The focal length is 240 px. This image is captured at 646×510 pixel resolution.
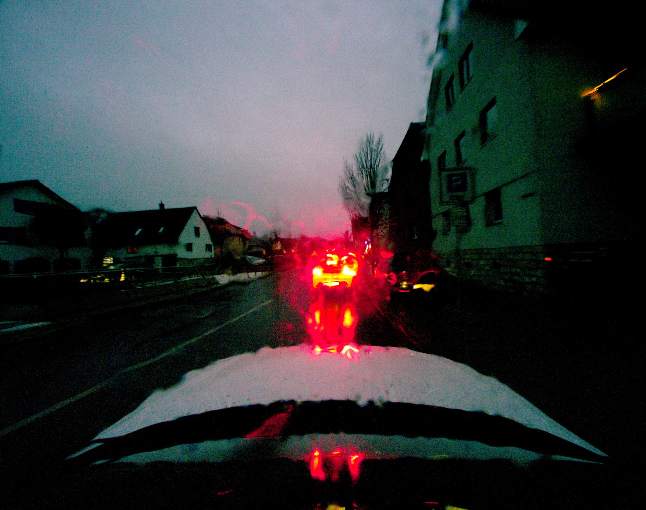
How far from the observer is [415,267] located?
730 cm

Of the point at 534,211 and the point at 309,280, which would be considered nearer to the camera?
the point at 534,211

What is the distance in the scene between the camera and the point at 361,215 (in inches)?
530

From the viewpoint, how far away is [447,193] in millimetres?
6127

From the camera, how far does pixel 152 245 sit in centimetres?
3257

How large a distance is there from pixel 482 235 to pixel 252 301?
8622 mm

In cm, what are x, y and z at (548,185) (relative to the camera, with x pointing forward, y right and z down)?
(620, 567, -173)

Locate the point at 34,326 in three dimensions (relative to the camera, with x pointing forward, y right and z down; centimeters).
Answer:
(498, -603, 149)

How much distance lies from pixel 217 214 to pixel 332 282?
18841mm

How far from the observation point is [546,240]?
6.19m

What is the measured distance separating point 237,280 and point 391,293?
1160cm

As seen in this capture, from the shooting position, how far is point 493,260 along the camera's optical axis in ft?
27.4

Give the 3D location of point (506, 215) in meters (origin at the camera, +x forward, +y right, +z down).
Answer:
(7.56, 5.61, -1.16)

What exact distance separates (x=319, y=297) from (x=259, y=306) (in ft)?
8.35

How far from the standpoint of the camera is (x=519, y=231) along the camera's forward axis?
7019 millimetres

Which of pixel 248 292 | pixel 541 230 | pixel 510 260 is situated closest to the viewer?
pixel 541 230

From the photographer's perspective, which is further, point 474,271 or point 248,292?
point 248,292

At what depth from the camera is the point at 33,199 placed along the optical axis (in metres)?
18.5

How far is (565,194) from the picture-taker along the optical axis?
20.2 feet

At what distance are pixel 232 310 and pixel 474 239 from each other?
9142mm

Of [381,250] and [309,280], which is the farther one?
[381,250]

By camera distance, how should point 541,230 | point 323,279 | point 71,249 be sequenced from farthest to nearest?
1. point 71,249
2. point 323,279
3. point 541,230

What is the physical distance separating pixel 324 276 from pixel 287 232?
2732cm
